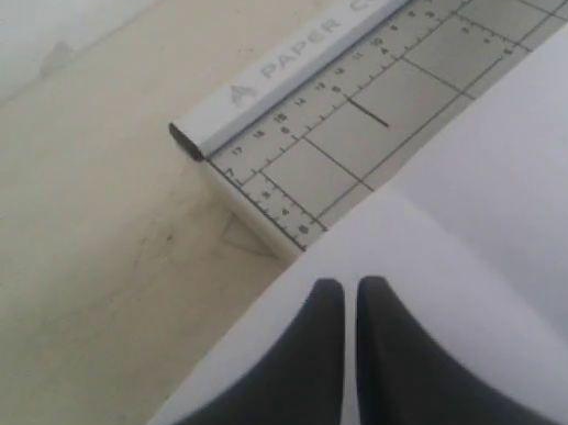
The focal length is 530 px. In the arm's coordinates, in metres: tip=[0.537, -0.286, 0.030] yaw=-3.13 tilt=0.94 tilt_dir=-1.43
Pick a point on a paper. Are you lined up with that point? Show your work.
Paper: at (538, 236)
Spot straight below the gripper: (356, 353)
Offset right in the picture: about 0.052 m
Offset up in the picture: about 0.031 m
Picture right, in the arm's axes = (cos(yaw), sin(yaw)) = (cos(-3.13), sin(-3.13)) = (-1.000, -0.012)
Picture up, in the arm's axes = (-sin(yaw), cos(yaw)) = (0.012, -1.000)
Move = offset right * picture right + offset up * picture up = 0.052 * (-1.000, -0.012) + 0.031 * (0.012, -1.000) = (-0.052, -0.032) m
Goal = tip + move = (0.537, -0.286) + (-0.052, -0.032) = (0.485, -0.318) m
Distance to move = sqrt((-0.052)^2 + (-0.032)^2) = 0.061 m
Lined up (within 0.02 m)? 0.061 >= 0.02, so no
